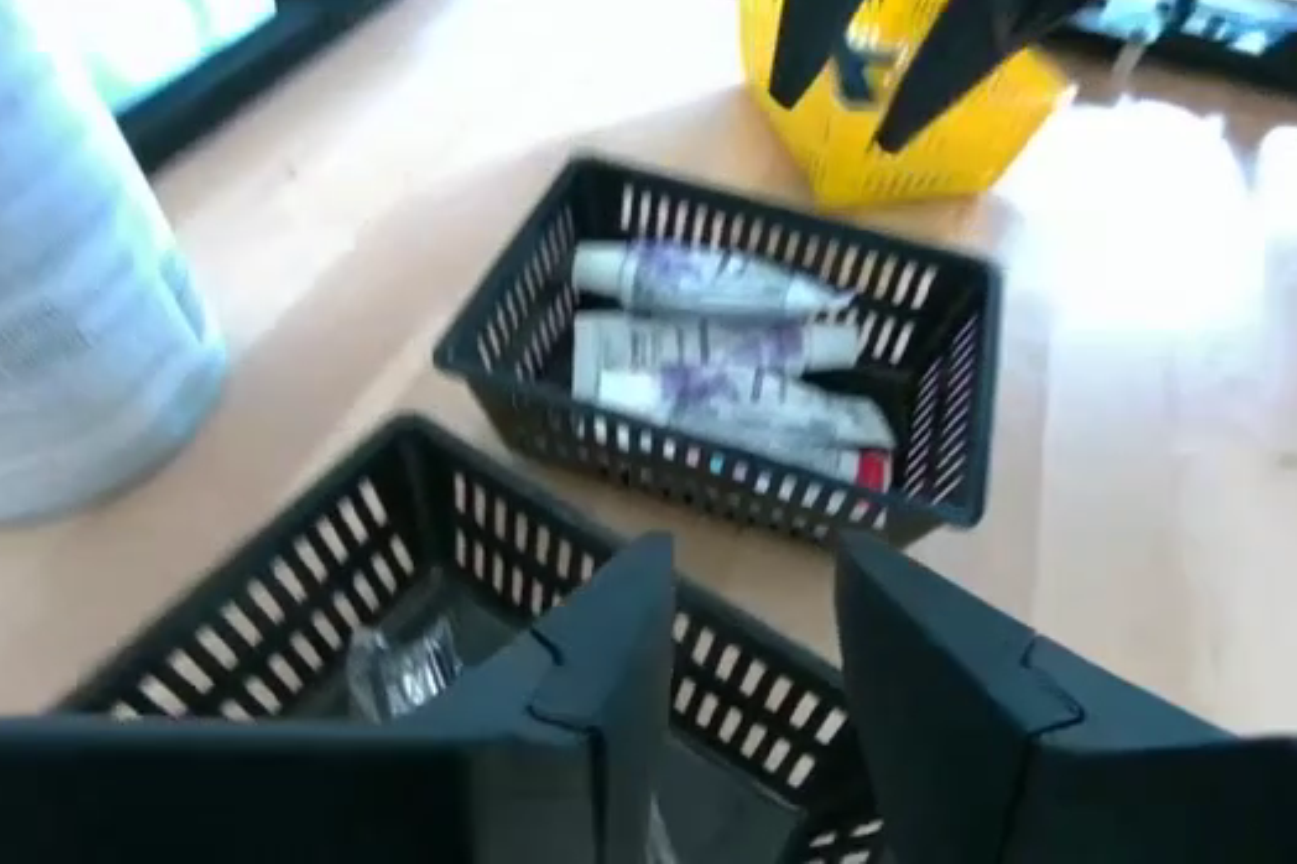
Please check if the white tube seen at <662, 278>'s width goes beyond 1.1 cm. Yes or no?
Yes.
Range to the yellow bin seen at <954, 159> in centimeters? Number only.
36.1
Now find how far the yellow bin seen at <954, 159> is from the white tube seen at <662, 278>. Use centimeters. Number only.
16.5
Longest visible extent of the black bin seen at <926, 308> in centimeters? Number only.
15.5
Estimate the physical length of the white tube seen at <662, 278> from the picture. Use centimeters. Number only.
9.9
